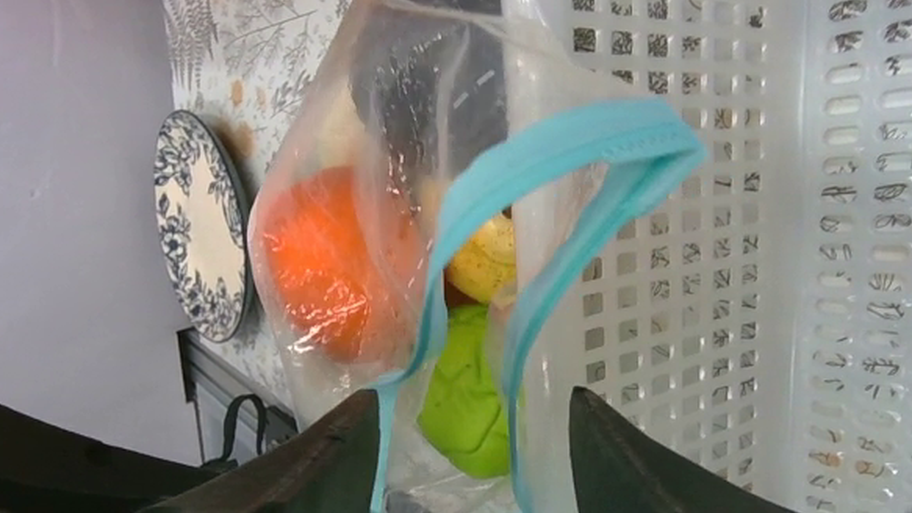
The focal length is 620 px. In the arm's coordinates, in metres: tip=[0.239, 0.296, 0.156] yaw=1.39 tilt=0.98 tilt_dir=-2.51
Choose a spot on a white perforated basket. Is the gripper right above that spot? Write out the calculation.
White perforated basket: at (779, 326)
Where the gripper would land: (610, 356)
Offset right in the picture ≈ 0.020 m
Offset up in the picture ≈ -0.002 m
Picture right, in the arm's axes = (cos(yaw), sin(yaw)) = (cos(1.39), sin(1.39)) = (0.180, 0.984)
Picture up, in the arm's axes = (-sin(yaw), cos(yaw)) = (-0.984, 0.180)
Move = offset right × picture right + offset up × picture up = 0.020 × (0.180, 0.984) + (-0.002) × (-0.984, 0.180) = (0.006, 0.019) m
Goal = tip + move = (0.239, 0.296) + (0.006, 0.019) = (0.245, 0.315) m
Length of the move = √(0.006² + 0.019²) = 0.01992 m
Lined up (within 0.02 m)? 0.01992 < 0.02, so yes
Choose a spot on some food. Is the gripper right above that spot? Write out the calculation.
Food: at (463, 419)
Where the gripper would land: (610, 356)
Offset right in the picture ≈ -0.054 m
Offset up in the picture ≈ -0.034 m
Picture right, in the arm's axes = (cos(yaw), sin(yaw)) = (cos(1.39), sin(1.39)) = (0.180, 0.984)
Picture up, in the arm's axes = (-sin(yaw), cos(yaw)) = (-0.984, 0.180)
Move = offset right × picture right + offset up × picture up = -0.054 × (0.180, 0.984) + (-0.034) × (-0.984, 0.180) = (0.024, -0.059) m
Goal = tip + move = (0.239, 0.296) + (0.024, -0.059) = (0.263, 0.237) m
Length of the move = √(0.024² + (-0.059)²) = 0.064 m
Lined up (within 0.02 m)? 0.064 ≥ 0.02, so no
